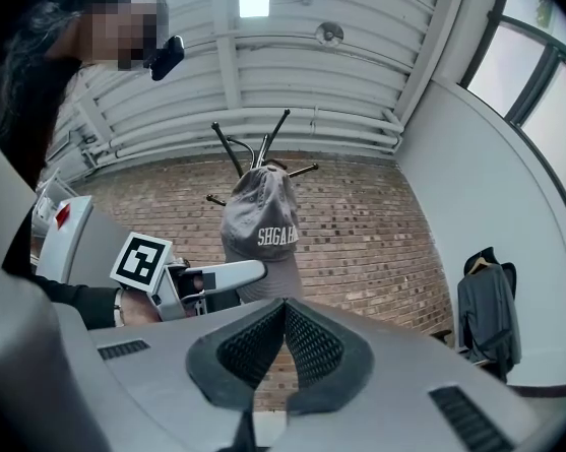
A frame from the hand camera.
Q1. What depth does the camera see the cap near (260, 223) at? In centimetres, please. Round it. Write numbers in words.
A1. twenty-two centimetres

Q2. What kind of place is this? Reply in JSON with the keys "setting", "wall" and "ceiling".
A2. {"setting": "indoor room", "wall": "brick at the back, plain white on the right", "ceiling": "white, with exposed beams and pipes"}

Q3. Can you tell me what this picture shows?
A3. A wide-angle view past a gripper's dark jaws shows a grey cap on a coat stand in front of a brick wall, with a person holding another gripper device on the left.

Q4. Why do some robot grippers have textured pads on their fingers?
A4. The texture adds grip, so objects are less likely to slip out.

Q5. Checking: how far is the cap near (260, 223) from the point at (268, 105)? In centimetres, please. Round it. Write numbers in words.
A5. one hundred seventy-two centimetres

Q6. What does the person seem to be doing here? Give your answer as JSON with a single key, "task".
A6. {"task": "using hand-held grippers to handle a cap at a coat stand, either hanging it up or taking it off"}

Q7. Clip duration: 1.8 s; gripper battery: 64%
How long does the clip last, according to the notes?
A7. 1.8 seconds

